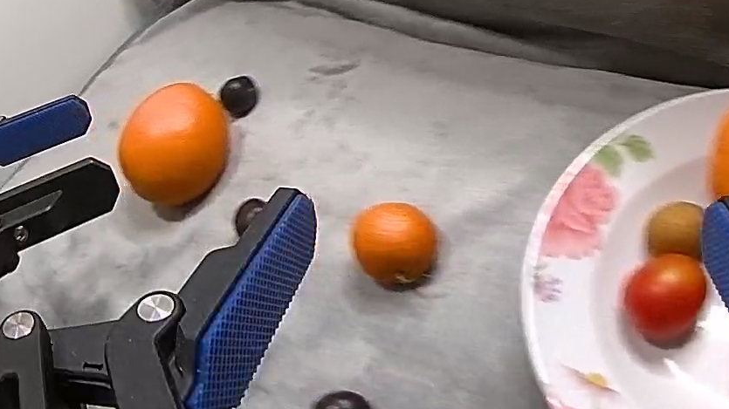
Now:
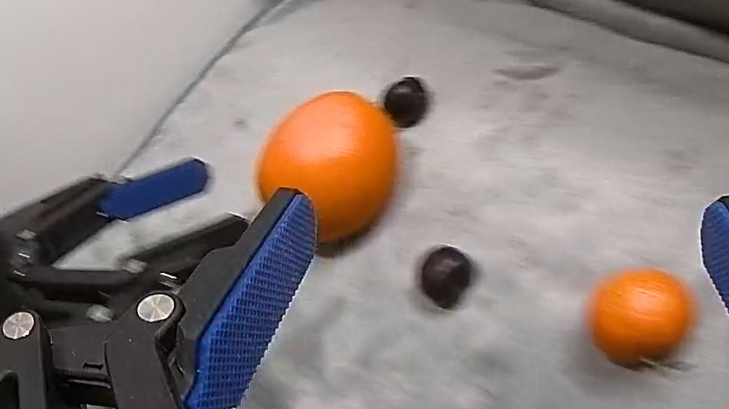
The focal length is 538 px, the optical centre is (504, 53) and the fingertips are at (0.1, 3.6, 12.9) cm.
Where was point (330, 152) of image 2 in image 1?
[173, 128]
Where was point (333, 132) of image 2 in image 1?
[177, 113]
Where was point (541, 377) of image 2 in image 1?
[326, 300]
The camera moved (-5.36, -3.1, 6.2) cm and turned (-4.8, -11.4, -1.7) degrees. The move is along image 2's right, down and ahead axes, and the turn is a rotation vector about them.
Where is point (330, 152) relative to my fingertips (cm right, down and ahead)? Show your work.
In image 1: (173, 128)
Lens distortion: too large to triangulate
Estimated depth ≈ 22.5 cm
Right of the camera ≈ -7.7 cm
Down from the camera ≈ 4.4 cm
From the fingertips = (right, down, depth) − fingertips = (-7.7, 4.4, 22.5) − (0.1, 3.6, 12.9) = (-7.8, 0.8, 9.6) cm
Between the fingers? no
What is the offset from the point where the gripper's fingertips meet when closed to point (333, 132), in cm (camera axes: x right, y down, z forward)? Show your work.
In image 1: (177, 113)
Lens distortion: noticeable, but triangulation still works here
Corrected for the turn = (177, 113) rotated by (4.8, 11.4, 1.7) degrees = (310, 57)
Shift in y = 57 − 132 = -75 px
Pixels from centre = 57 − 53 = 4 px
Depth = (focal length × move down − pixels from centre × move ahead) / shift = (538 × (-3.1) − 4 × 6.2) / (-75) = (-1667.8 − 24.8) / (-75) = -1692.6 / (-75) = 22.6 cm
Right of the camera ≈ -7.4 cm
Down from the camera ≈ 3.5 cm
From the fingertips = (right, down, depth) − fingertips = (-7.4, 3.5, 22.6) − (0.1, 3.6, 12.9) = (-7.5, -0.1, 9.7) cm
Between the fingers? no
